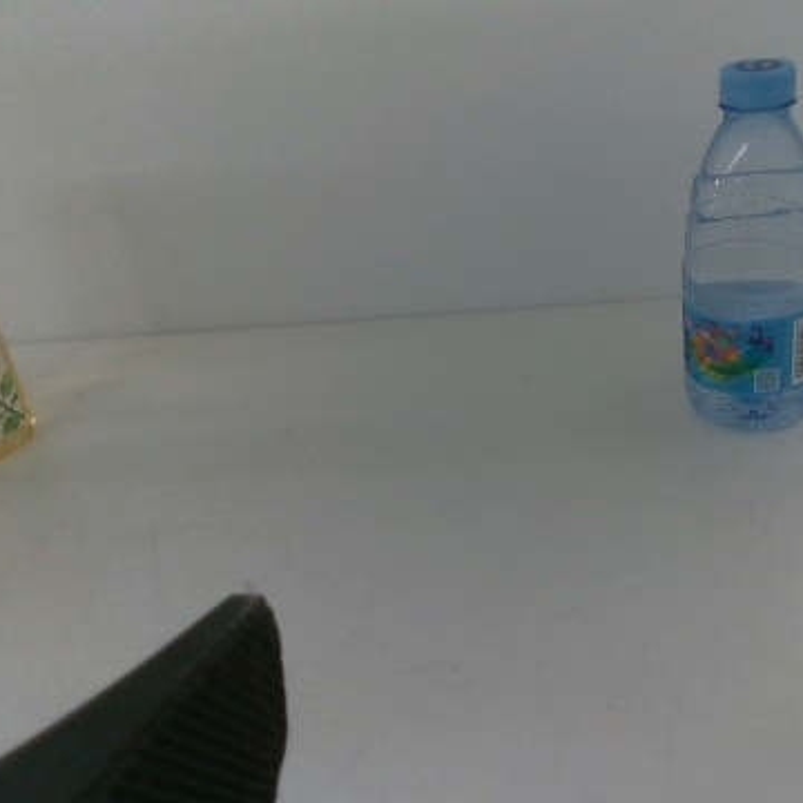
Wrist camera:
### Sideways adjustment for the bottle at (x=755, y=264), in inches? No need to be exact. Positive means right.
4

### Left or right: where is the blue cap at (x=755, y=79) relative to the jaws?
right

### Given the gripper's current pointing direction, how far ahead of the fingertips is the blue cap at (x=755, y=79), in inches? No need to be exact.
14

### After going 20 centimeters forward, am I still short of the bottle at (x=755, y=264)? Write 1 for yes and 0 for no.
1

